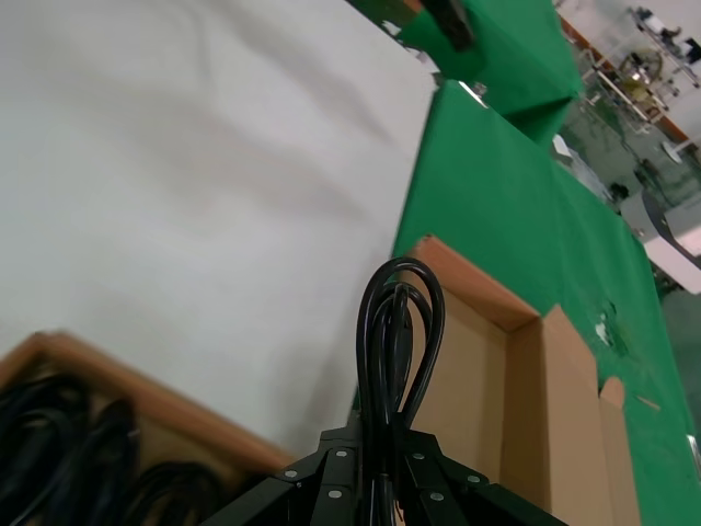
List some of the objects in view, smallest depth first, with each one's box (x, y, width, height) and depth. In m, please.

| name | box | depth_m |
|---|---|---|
| cardboard box | [0, 333, 292, 162] | 0.273 |
| cardboard box | [411, 237, 229, 289] | 0.483 |
| green cloth | [394, 81, 307, 445] | 0.710 |
| green cloth | [398, 0, 183, 146] | 1.247 |

